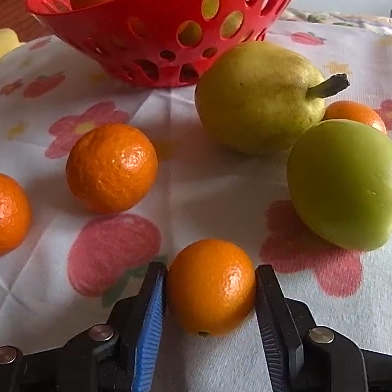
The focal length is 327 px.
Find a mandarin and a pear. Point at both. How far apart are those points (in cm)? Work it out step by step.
Mandarin: at (111, 167), depth ≈ 14.1 cm
Pear: at (261, 97), depth ≈ 14.0 cm
Gap in the image plane ≈ 7.4 cm
Depth gap = 14.1 − 14.0 = 0.1 cm
Distance = √(gap in the image plane² + depth gap²) = √(7.4² + 0.1²) = 7.4 cm
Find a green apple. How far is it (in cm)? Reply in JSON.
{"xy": [348, 182], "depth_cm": 11.0}
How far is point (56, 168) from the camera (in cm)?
19.9
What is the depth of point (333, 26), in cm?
30.5
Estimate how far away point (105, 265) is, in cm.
14.5
